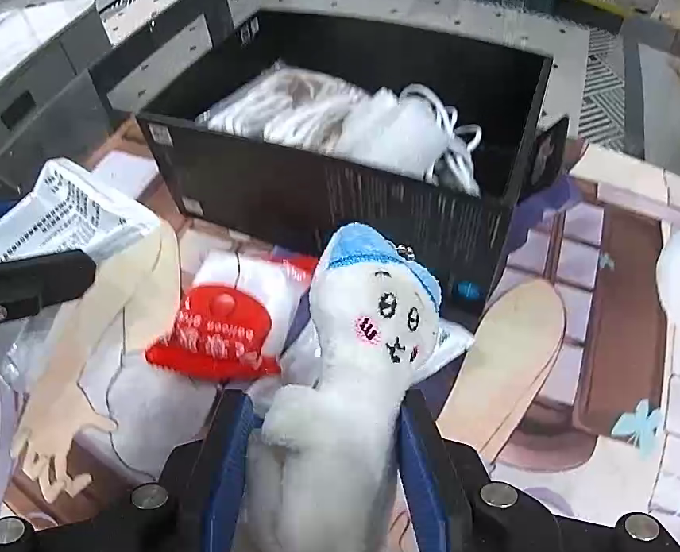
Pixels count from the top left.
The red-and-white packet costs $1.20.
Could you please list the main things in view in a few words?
Plush toy, black box, white cords, red-and-white packet, gripper
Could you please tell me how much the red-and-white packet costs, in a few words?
$1.20
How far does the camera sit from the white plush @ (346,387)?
10.7 cm
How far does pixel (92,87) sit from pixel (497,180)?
38.4 cm
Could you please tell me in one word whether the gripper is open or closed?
Open
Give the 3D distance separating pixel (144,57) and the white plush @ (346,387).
47.2 cm
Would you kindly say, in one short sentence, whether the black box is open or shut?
The black box is open.
